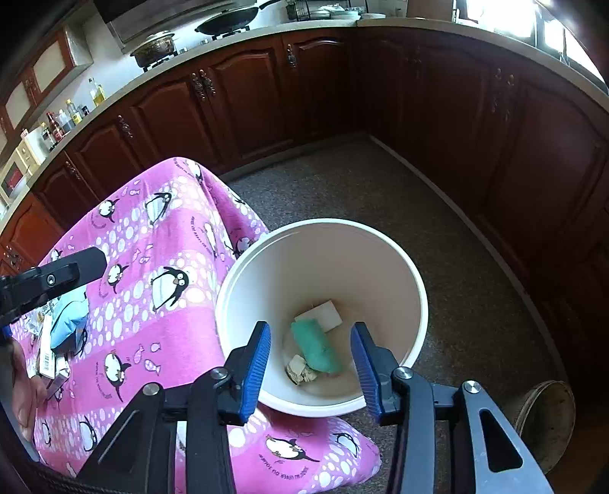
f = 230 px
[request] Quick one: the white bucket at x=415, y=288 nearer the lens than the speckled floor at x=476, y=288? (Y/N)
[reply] Y.
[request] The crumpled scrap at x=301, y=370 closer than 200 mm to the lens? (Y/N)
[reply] N.
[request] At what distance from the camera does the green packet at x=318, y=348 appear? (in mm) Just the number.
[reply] 402
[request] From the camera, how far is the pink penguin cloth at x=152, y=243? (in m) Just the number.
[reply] 0.26
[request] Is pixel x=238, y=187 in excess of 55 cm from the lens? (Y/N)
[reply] Y.
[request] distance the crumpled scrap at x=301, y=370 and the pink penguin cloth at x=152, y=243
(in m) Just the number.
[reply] 0.35
